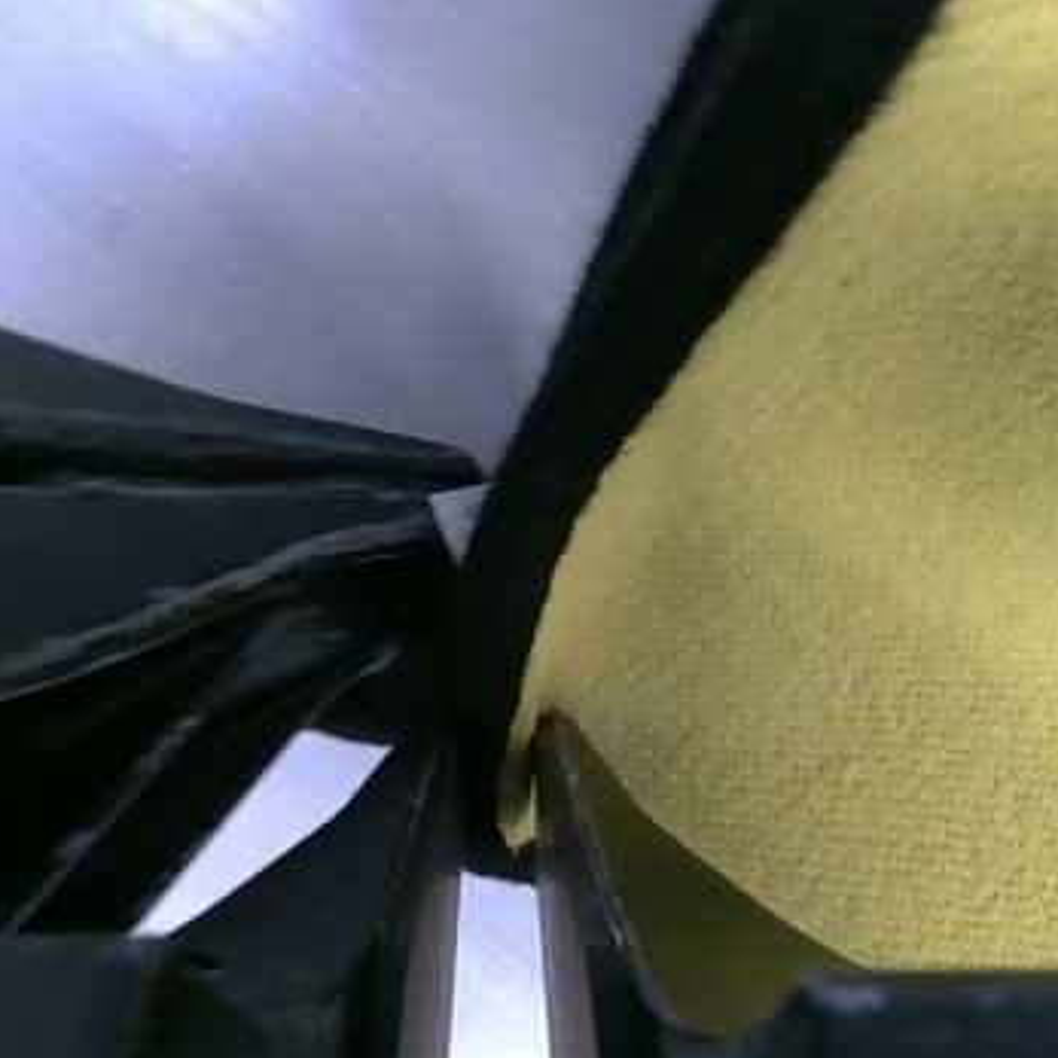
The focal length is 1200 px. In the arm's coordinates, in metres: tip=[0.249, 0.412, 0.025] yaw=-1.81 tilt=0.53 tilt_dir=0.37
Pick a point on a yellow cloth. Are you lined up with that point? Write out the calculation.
Yellow cloth: pixel (1007, 602)
Where the gripper would land: (495, 742)
Offset right in the image ≈ 0.056 m
Offset up in the image ≈ 0.025 m
Image right, in the arm's axes = (cos(yaw), sin(yaw)) = (cos(-1.81), sin(-1.81)) = (-0.237, -0.972)
Image up, in the arm's axes = (-sin(yaw), cos(yaw)) = (0.972, -0.237)
Move = offset right × image right + offset up × image up = 0.056 × (-0.237, -0.972) + 0.025 × (0.972, -0.237) = (0.011, -0.060) m
Target = tip + move = (0.249, 0.412) + (0.011, -0.060) = (0.260, 0.352) m
Distance to move = √(0.011² + (-0.060)²) = 0.061 m
Lined up (within 0.02 m)? 0.061 ≥ 0.02, so no
